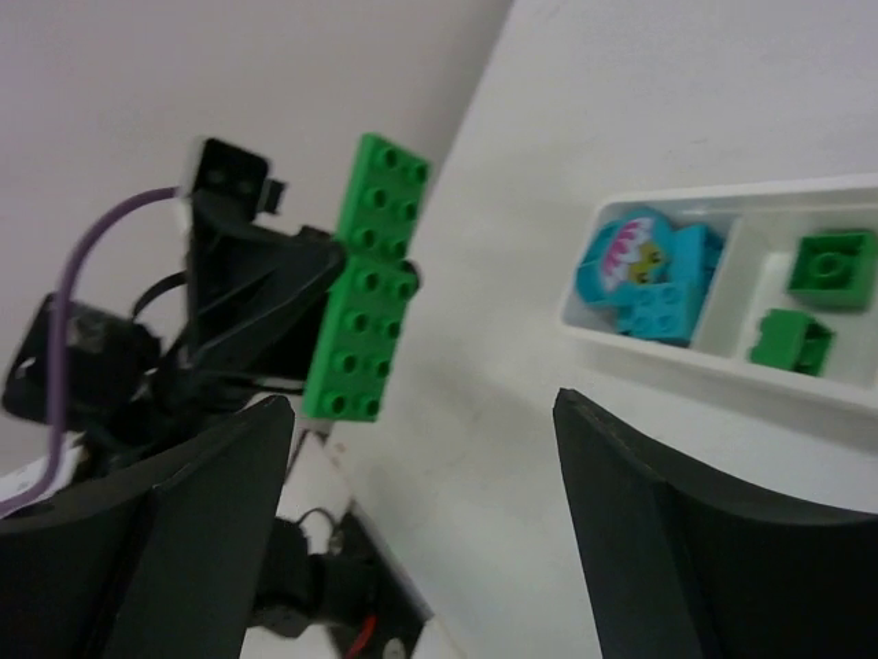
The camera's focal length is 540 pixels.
tcp to the white tray at pixel column 763, row 218 along the approach axis, how far
Use millimetres. Leave out the unit. 148
Current distance from fingertips to the bright green brick at pixel column 371, row 295 in millimetres? Leave out the unit. 70
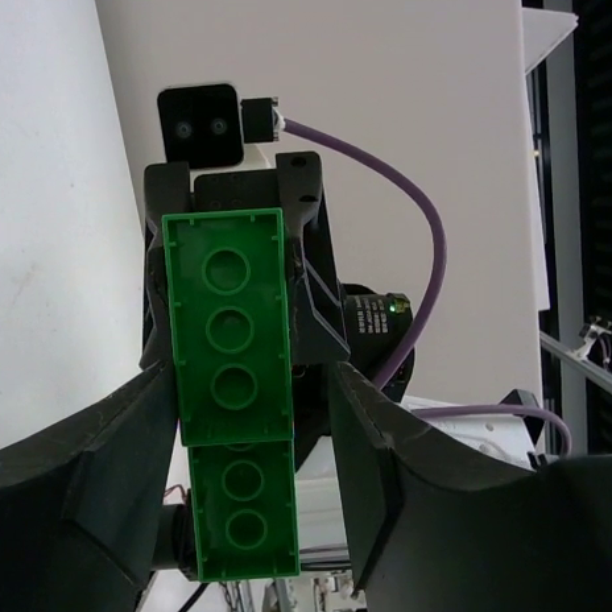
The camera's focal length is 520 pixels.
Current distance from fingertips to the green brick at pixel column 242, row 484 in millimetres? Leave out the unit. 36
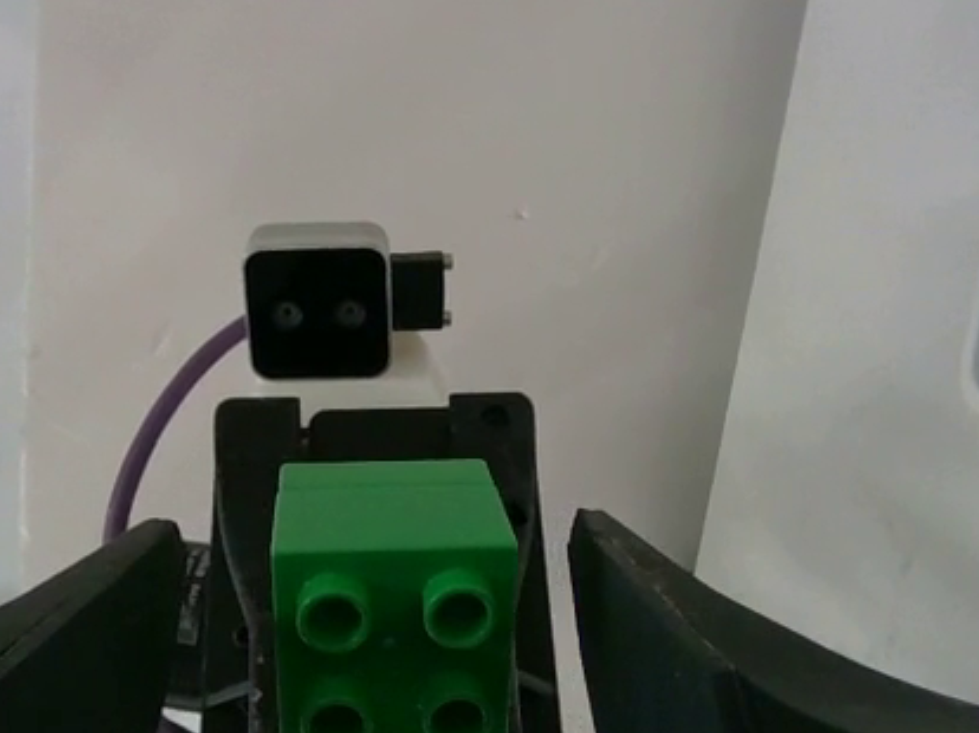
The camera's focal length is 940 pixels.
Current distance from fingertips to the green brick at pixel column 396, row 559 in millimetres? Leave out the unit. 30
